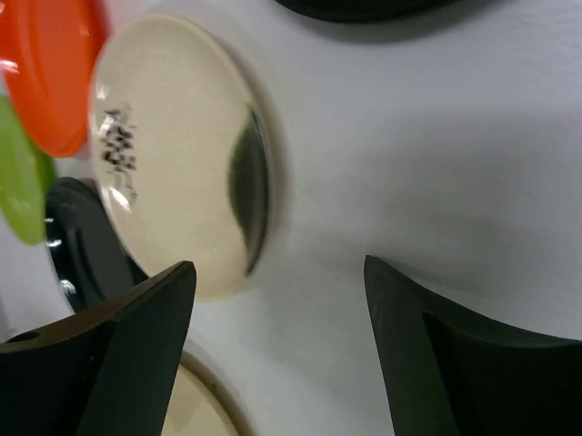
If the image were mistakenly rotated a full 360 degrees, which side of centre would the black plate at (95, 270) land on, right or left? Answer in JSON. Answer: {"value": "left"}
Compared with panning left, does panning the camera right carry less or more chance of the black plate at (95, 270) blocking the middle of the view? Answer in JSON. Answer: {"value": "less"}
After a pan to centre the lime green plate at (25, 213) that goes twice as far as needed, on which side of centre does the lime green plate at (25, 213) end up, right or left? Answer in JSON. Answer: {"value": "right"}
